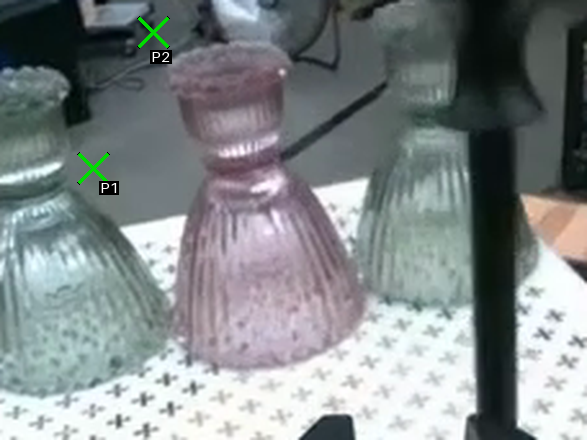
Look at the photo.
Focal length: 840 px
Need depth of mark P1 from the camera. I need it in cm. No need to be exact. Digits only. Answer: 310
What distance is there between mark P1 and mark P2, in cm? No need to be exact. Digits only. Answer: 154
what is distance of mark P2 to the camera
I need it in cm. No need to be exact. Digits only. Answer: 443
